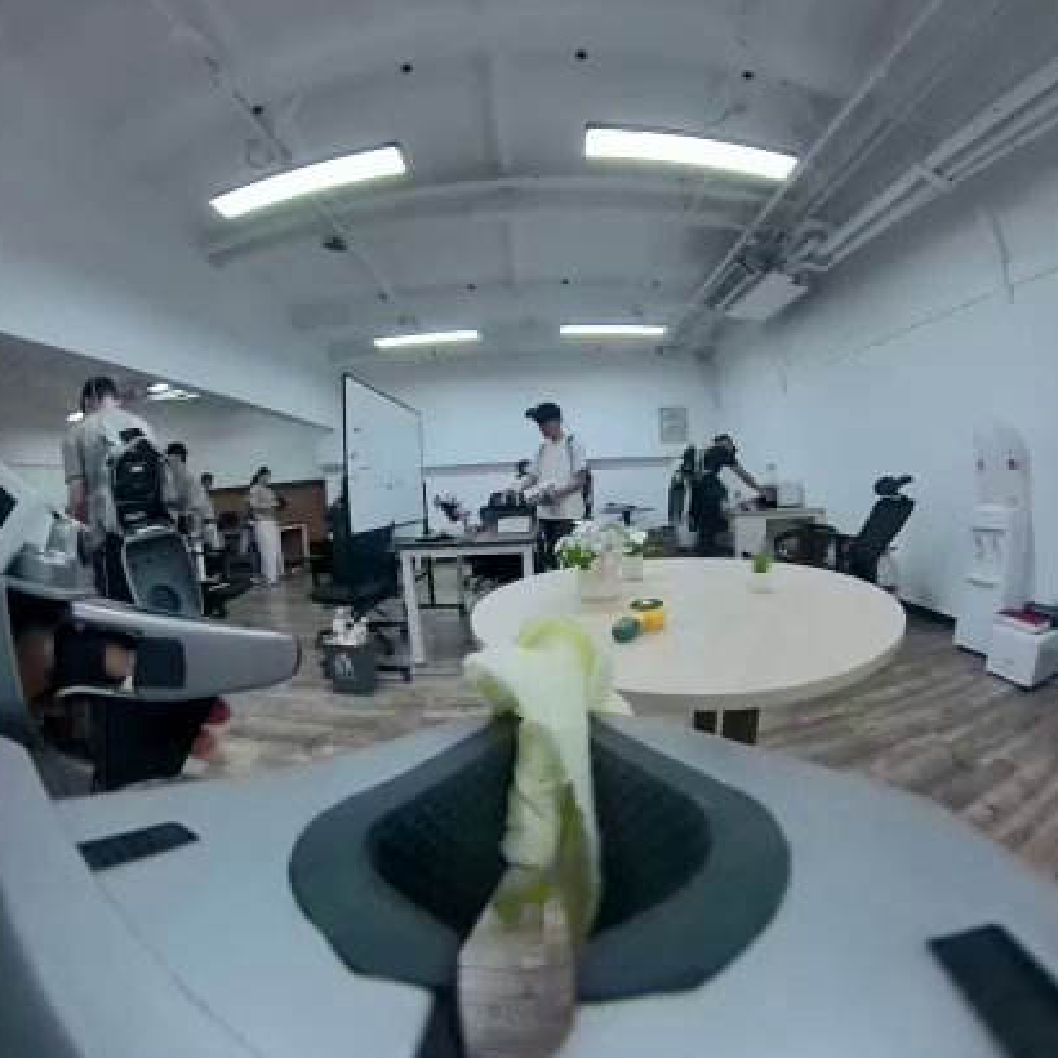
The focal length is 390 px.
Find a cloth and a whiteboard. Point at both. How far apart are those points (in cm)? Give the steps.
Cloth: at (548, 677), depth ≈ 9.9 cm
Whiteboard: at (380, 429), depth ≈ 250.9 cm
Difference across the image ≈ 131.0 cm
Depth difference = 250.9 - 9.9 = 241.0 cm
Distance = sqrt(difference across the image^2 + depth difference^2) = sqrt(131.0^2 + 241.0^2) = 274.3 cm
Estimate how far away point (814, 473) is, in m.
3.587
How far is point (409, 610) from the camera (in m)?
2.355
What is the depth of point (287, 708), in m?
1.804
